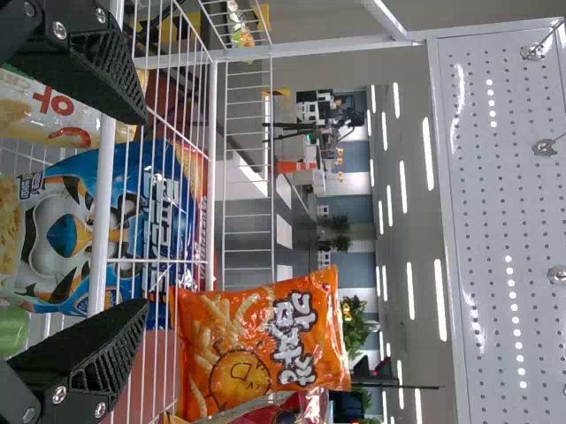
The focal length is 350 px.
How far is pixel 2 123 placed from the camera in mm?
448

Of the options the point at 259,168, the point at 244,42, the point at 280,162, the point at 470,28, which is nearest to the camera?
the point at 470,28

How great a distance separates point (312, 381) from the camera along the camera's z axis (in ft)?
1.49

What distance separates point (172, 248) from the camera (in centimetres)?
49.1

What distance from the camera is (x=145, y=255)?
47.5 centimetres

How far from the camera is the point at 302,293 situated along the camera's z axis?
464 mm

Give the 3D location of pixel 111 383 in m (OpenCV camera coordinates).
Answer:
(-0.059, 0.059, 0.116)

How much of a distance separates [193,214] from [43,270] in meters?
0.20

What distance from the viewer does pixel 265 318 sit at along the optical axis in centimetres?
43.7

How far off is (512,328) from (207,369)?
0.39 meters

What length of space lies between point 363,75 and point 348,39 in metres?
1.84

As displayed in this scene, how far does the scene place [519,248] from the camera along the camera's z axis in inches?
18.27

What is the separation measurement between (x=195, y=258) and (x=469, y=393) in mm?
409

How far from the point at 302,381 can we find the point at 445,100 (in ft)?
1.45

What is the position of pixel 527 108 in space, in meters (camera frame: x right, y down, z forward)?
(0.340, -0.144, 0.488)

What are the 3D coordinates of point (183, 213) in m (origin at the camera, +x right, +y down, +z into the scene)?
(-0.149, 0.005, 0.504)

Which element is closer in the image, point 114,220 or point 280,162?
point 114,220

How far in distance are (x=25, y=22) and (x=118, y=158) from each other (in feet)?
1.36

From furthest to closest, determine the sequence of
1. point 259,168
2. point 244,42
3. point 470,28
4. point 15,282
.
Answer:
1. point 259,168
2. point 244,42
3. point 470,28
4. point 15,282

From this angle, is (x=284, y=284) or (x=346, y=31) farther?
(x=346, y=31)

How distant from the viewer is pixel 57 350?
0.353 feet

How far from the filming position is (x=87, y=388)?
10.4cm

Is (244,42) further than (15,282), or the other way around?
(244,42)
